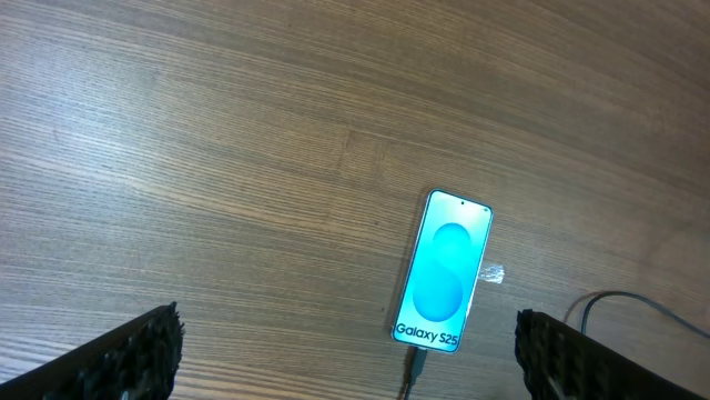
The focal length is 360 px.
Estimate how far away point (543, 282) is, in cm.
37.8
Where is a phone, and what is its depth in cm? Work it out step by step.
Pixel: (457, 218)
Edge pixels: (423, 347), (463, 198)
Size in the image = sqrt((463 - 423)^2 + (347 - 198)^2) = 154 px
Actual size: about 14.6 cm
Distance = focal length * actual size / size in the image = 360 * 14.6 / 154 = 34.1 cm
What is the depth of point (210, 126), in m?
0.301
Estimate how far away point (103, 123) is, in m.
0.282
